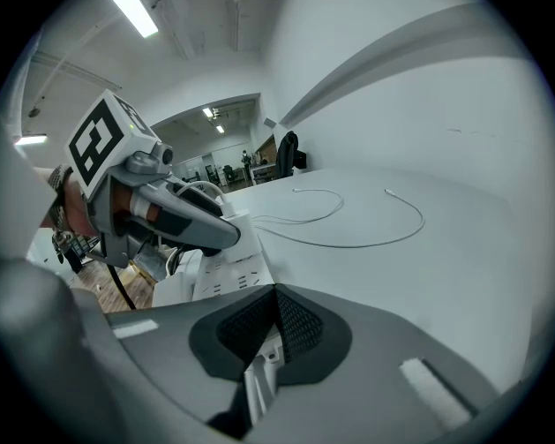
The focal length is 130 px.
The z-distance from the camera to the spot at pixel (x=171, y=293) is 13.2 centimeters.
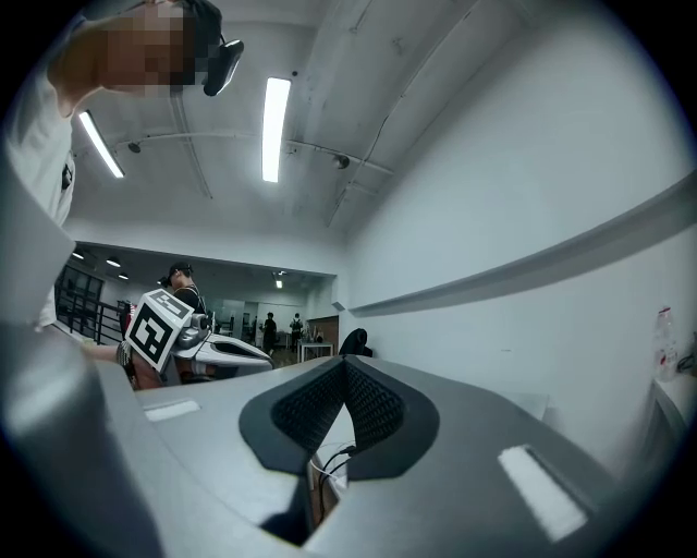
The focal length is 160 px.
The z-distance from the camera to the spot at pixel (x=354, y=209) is 285.1 centimeters.
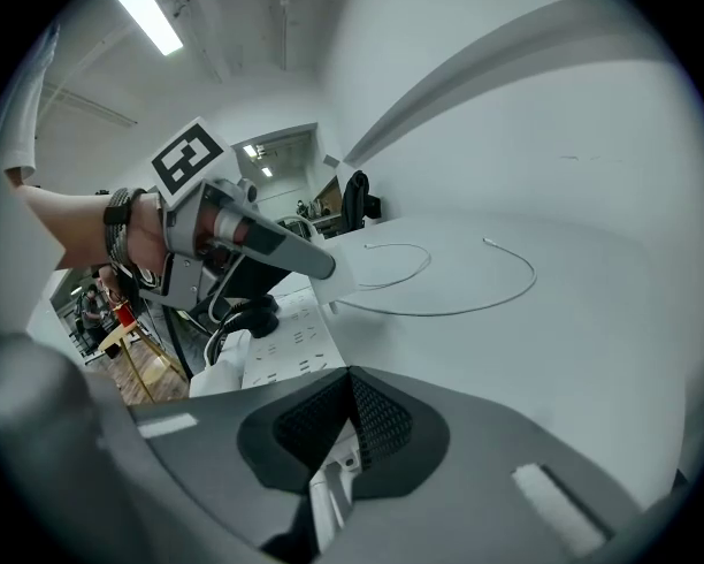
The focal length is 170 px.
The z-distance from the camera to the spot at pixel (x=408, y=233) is 56.7 centimeters.
